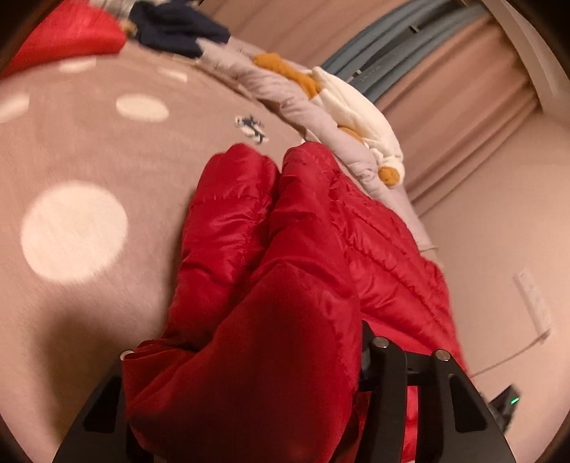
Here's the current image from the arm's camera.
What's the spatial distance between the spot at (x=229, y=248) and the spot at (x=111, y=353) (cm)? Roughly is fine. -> 8
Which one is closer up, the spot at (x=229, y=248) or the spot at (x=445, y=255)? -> spot at (x=229, y=248)
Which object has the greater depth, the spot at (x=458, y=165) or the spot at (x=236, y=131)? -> spot at (x=458, y=165)
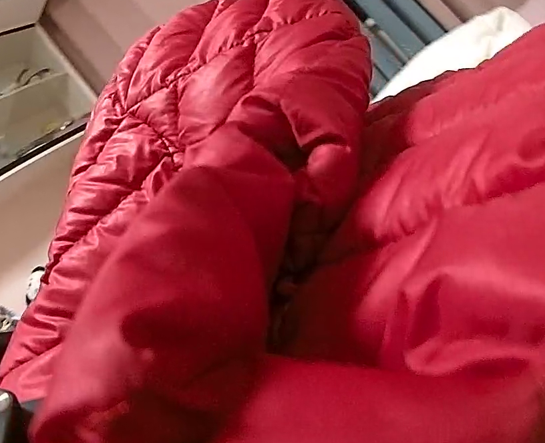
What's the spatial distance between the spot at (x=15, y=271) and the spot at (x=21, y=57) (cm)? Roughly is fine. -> 124
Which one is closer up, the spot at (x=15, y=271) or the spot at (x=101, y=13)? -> spot at (x=15, y=271)
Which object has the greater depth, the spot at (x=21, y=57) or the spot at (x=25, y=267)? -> spot at (x=21, y=57)
